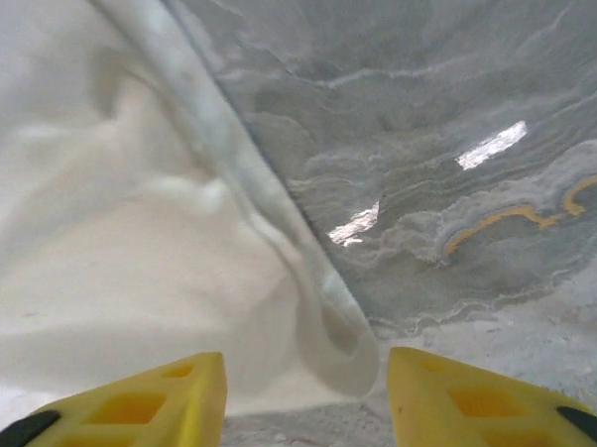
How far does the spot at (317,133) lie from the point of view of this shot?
10.3 centimetres.
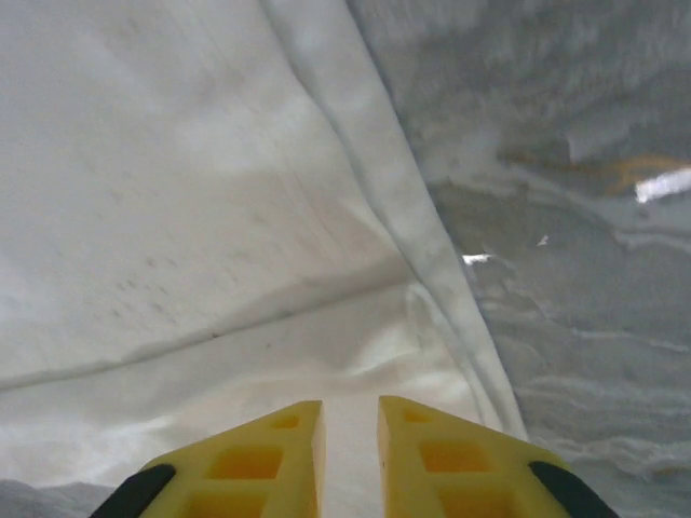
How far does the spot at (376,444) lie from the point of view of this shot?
16.8 centimetres.
